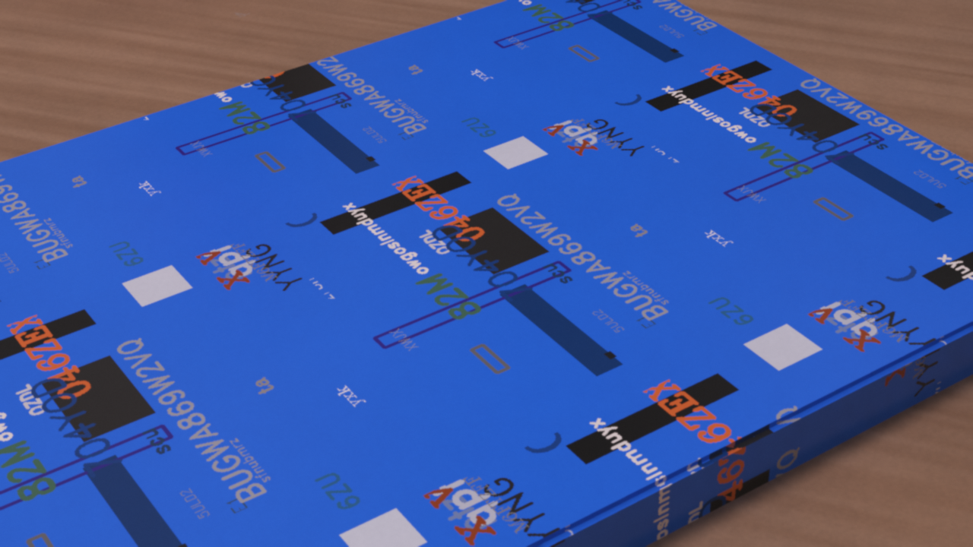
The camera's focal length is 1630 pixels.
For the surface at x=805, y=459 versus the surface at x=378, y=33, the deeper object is the surface at x=378, y=33.
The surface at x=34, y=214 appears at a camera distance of 29.4 cm.
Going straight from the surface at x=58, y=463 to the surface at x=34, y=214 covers 7.0 cm.
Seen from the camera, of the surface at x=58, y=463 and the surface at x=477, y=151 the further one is the surface at x=477, y=151.
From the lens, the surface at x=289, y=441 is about 24.1 cm away.
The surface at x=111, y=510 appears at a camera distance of 23.0 cm.
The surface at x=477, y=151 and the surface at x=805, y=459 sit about 9.2 cm from each other.
